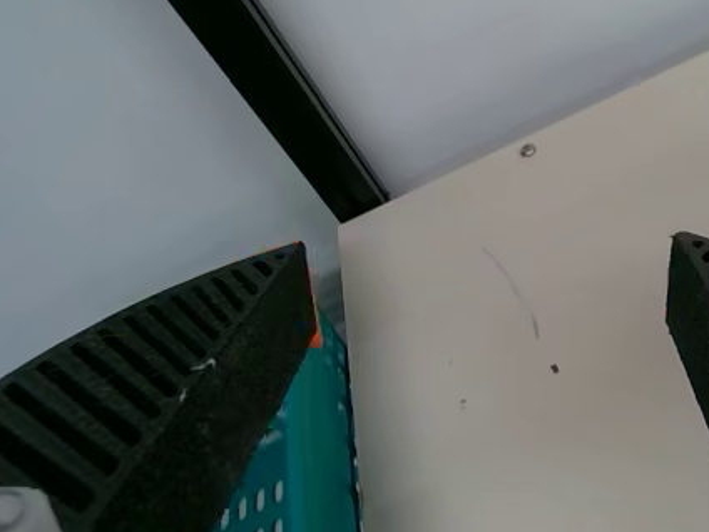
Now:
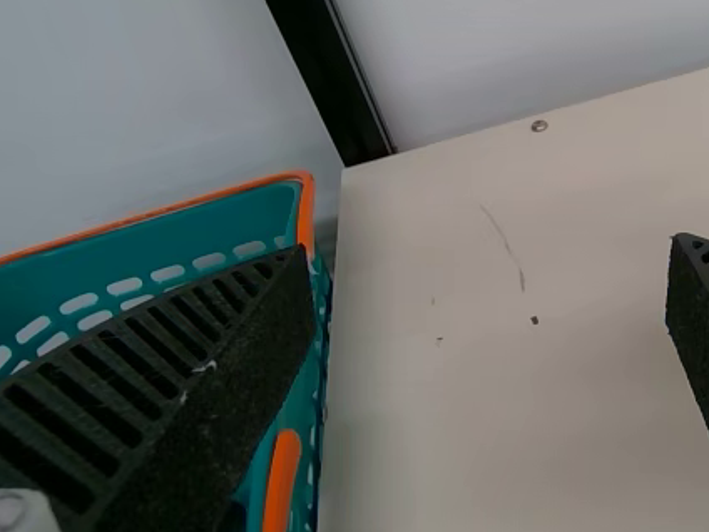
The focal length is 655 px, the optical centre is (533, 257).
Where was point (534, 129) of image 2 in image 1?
[523, 154]
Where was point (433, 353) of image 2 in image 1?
[458, 419]
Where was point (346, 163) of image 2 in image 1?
[341, 218]
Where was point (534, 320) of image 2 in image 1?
[554, 369]
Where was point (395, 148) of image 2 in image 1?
[387, 194]
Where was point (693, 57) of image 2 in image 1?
[673, 46]
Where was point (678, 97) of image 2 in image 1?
[664, 97]
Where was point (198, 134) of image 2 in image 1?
[188, 215]
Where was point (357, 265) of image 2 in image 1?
[367, 331]
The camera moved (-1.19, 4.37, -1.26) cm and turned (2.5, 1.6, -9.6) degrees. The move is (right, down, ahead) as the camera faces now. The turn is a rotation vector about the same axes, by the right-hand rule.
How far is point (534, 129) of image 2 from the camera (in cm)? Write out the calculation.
In image 1: (523, 154)
Lens distortion: small
Without the rotation = (523, 154) rotated by (-2.5, -1.6, 9.6) degrees = (520, 181)
Disparity in y = 181 - 129 = 52 px
Pixels from centre = 181 - 257 = -76 px
Depth = (focal length * move down - pixels from centre * move ahead) / disparity = (655 * 4.37 - (-76) * (-1.26)) / 52 = (2862.35 - 95.76) / 52 = 2766.59 / 52 = 53.2 cm
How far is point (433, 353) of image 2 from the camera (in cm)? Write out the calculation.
In image 1: (458, 419)
Lens distortion: small
Without the rotation = (458, 419) rotated by (-2.5, -1.6, 9.6) degrees = (410, 434)
Disparity in y = 434 - 353 = 81 px
Pixels from centre = 434 - 257 = 177 px
Depth = (focal length * move down - pixels from centre * move ahead) / disparity = (655 * 4.37 - 177 * (-1.26)) / 81 = (2862.35 - (-223.02)) / 81 = 3085.37 / 81 = 38.1 cm
